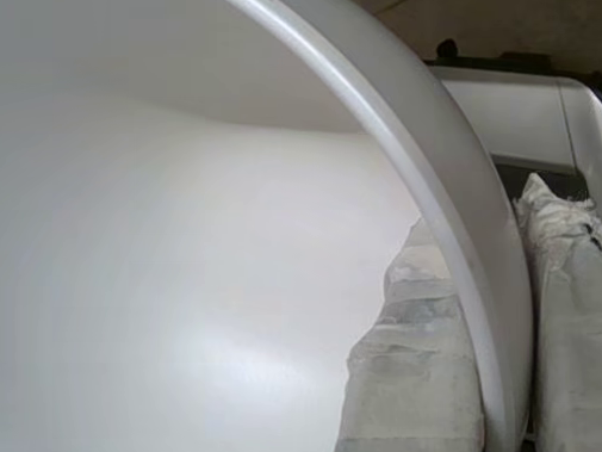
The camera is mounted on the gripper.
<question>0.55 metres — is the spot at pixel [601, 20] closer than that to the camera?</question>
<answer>No</answer>
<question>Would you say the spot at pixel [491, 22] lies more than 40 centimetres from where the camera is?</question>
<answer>Yes</answer>
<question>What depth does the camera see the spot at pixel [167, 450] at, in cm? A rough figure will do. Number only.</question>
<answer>17</answer>
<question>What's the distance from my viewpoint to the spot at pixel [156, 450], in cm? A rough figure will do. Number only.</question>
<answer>17</answer>
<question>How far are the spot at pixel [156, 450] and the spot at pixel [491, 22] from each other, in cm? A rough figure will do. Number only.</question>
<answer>98</answer>
